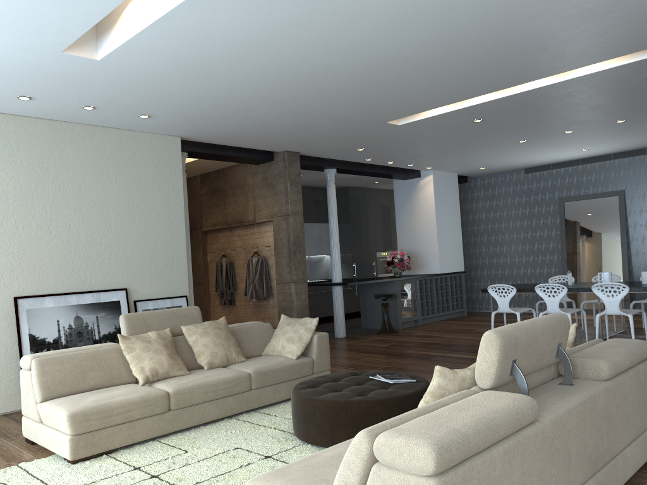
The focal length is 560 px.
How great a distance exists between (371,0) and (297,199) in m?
4.89

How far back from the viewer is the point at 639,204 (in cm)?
1017

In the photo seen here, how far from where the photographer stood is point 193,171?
9.64 meters

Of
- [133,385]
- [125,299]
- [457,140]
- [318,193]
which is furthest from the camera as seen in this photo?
[318,193]

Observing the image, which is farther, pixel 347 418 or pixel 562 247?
pixel 562 247

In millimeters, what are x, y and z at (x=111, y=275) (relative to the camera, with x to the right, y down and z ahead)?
(-2399, 368, 6340)

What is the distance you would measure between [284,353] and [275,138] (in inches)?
128

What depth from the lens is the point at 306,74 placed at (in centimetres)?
506

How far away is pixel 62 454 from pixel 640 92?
6.76 meters

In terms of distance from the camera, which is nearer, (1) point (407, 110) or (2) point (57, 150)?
(2) point (57, 150)

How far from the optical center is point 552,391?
273cm

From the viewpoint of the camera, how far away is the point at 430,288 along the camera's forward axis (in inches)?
434

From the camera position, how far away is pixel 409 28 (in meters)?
4.19

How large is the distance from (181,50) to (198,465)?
3.04 metres

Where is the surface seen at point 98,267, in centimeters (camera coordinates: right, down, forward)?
(-250, 28, 624)

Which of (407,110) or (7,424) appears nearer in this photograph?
(7,424)

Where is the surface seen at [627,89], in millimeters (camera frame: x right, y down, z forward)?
(3371, -1698, 6209)

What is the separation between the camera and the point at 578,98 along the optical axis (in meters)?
6.45

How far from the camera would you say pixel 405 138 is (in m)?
8.05

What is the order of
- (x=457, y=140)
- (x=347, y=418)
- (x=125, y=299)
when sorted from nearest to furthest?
(x=347, y=418) → (x=125, y=299) → (x=457, y=140)

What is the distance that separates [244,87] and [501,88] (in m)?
2.68

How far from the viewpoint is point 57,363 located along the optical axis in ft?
14.3

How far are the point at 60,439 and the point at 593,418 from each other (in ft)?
11.1
